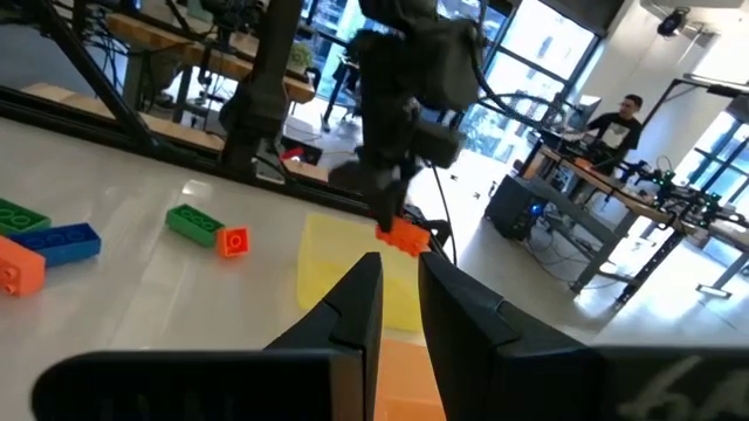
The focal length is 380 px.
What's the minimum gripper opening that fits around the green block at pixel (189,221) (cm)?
Best guess: 3.4 cm.
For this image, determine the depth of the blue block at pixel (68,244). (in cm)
Approximately 35.3 cm.
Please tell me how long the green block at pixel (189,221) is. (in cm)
around 6.6 cm
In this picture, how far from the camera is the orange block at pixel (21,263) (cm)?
Somewhere near 30.5 cm.
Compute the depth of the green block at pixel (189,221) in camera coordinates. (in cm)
Close to 45.9 cm.
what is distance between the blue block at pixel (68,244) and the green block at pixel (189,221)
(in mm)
125 mm
